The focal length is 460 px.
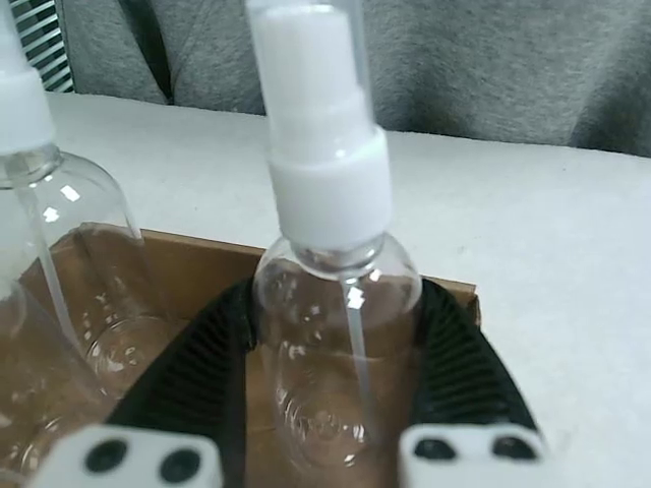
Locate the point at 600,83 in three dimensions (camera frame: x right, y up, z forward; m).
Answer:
(0.147, 0.089, 0.255)

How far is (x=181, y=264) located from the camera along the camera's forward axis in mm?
169

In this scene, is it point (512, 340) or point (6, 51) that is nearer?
point (6, 51)

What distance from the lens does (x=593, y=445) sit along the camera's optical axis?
0.521ft

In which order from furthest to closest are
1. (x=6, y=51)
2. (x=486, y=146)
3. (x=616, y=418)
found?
1. (x=486, y=146)
2. (x=616, y=418)
3. (x=6, y=51)

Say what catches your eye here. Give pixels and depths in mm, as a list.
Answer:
- brown box wall (173, 254): 166 mm

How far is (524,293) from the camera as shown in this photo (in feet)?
0.674

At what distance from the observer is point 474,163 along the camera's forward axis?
10.61 inches

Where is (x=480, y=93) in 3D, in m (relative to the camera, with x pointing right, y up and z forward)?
(0.084, 0.088, 0.267)

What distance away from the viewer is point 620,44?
0.780 feet

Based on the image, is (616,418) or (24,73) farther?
(616,418)

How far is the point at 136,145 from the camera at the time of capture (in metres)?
0.294

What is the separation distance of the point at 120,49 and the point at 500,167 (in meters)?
0.271

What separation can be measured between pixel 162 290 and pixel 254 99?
18.7 centimetres

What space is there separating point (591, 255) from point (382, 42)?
16.0cm

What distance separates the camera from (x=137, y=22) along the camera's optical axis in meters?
0.317

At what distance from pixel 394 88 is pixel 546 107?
8.9cm

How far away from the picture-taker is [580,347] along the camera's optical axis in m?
0.186
